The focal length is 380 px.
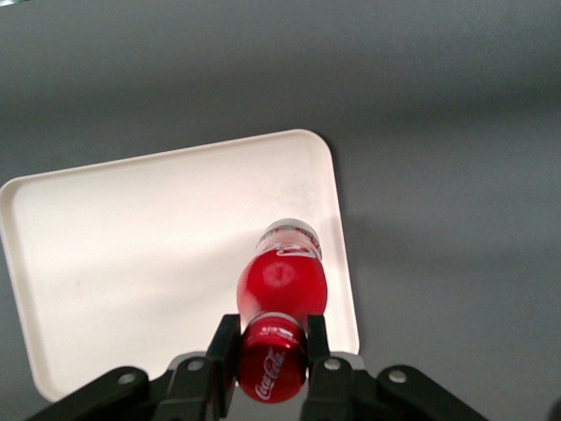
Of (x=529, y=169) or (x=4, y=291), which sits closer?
(x=529, y=169)

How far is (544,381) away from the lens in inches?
15.55

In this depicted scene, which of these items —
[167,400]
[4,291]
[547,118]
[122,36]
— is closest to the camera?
[167,400]

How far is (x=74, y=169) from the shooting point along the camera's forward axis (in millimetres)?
414

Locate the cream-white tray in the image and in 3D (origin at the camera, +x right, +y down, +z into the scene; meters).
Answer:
[123,255], at (-0.174, 0.050, 0.420)

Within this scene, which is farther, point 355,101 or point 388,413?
point 355,101

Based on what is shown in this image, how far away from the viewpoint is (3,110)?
1.364ft

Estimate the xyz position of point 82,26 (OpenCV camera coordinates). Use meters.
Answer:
(-0.209, -0.195, 0.398)

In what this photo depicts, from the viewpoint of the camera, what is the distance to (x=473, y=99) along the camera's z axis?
36.9 cm

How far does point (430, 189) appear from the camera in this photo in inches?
15.07

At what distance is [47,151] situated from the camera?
0.416 m

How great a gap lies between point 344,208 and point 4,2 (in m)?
0.451

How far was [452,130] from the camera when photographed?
0.374 m

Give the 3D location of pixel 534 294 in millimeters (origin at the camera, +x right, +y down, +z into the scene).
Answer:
(268, 89, 386)

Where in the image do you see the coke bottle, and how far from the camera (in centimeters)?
(280, 285), 18.1 centimeters

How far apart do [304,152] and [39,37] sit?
309mm

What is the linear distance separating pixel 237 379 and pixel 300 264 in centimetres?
7.0

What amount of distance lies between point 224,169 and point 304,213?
97 millimetres

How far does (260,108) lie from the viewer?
1.278 feet
